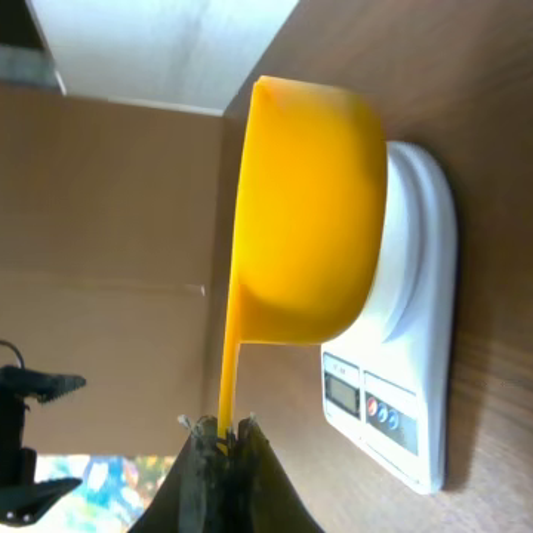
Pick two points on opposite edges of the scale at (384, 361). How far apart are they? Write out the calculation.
Actual size ≈ 21.7 cm
Opposite edges: (379, 463), (398, 142)
Size in the image = sqrt((398 - 379)^2 + (463 - 142)^2) = 322 px
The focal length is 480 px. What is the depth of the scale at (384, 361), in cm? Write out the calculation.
Distance = focal length * actual size / size in the image = 480 * 21.7 / 322 = 32.3 cm
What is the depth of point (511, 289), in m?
0.247
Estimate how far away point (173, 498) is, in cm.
6.3
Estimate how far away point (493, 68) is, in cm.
27.1
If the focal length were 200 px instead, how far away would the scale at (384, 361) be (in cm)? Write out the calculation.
Distance = focal length * actual size / size in the image = 200 * 21.7 / 322 = 13.5 cm
